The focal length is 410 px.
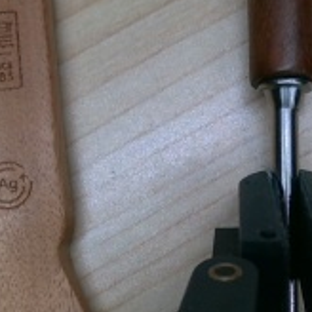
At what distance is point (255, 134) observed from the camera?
0.11m

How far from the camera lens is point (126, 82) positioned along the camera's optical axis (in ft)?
0.39

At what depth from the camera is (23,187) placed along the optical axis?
0.364ft

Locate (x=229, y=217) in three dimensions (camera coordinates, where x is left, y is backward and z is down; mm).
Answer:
(-20, -109, 17)

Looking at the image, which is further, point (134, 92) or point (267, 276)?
point (134, 92)

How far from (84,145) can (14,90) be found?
0.02m

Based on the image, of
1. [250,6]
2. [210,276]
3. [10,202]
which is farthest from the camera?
[10,202]

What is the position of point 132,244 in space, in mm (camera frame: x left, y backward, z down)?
(6, -113, 24)

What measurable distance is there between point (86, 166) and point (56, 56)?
2.9 centimetres

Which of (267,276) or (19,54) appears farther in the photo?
(19,54)

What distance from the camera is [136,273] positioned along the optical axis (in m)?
0.11

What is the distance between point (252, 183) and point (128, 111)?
0.04m

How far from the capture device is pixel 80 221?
116 mm

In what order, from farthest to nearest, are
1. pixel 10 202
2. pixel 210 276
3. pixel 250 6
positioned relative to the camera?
pixel 10 202, pixel 250 6, pixel 210 276

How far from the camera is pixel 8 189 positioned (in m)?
0.11

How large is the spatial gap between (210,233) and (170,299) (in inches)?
0.81

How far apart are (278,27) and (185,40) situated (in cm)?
3.7

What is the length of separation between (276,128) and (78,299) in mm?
65

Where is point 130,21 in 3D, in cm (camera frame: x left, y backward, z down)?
(0.6, -12.0, -3.7)

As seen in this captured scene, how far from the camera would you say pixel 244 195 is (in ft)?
0.28

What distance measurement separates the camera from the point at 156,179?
11.4 cm

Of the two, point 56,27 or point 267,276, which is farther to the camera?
point 56,27

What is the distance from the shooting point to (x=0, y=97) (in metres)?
0.11
